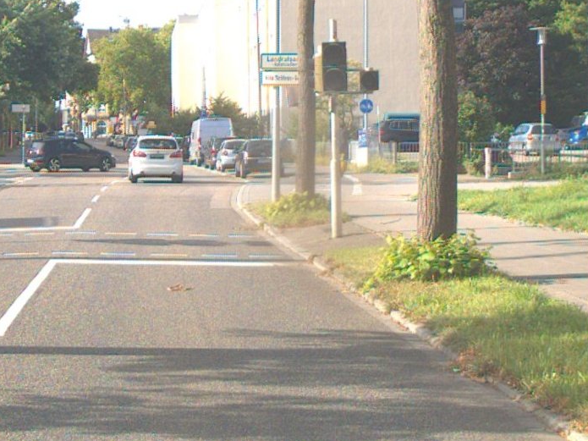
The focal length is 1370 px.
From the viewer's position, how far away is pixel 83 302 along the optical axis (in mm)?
13542

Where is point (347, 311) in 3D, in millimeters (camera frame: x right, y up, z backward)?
(506, -832, -13470)

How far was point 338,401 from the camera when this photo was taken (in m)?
8.60

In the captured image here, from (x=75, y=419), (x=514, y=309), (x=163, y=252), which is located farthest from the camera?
(x=163, y=252)

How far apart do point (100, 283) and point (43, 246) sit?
18.8 ft

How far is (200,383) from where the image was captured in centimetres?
911

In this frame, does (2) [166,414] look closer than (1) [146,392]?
Yes

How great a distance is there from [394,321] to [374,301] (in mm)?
1186

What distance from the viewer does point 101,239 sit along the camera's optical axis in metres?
23.0

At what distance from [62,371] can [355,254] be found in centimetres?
886

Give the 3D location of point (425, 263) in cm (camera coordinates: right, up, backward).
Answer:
(131, -41, -1408)

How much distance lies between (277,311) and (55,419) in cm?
574

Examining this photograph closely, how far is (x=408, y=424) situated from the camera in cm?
800

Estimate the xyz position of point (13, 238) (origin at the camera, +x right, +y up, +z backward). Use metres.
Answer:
(-4.86, -0.31, -23.37)

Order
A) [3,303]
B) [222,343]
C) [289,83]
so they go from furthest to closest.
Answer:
1. [289,83]
2. [3,303]
3. [222,343]

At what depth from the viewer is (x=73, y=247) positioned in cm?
2095

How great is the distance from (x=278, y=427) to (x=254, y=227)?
1898cm

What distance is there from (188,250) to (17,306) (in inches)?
309

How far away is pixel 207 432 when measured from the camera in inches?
298

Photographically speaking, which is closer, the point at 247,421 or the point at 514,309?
the point at 247,421

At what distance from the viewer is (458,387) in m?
9.24

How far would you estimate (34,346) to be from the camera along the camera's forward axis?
1046 cm

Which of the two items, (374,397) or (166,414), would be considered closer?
(166,414)
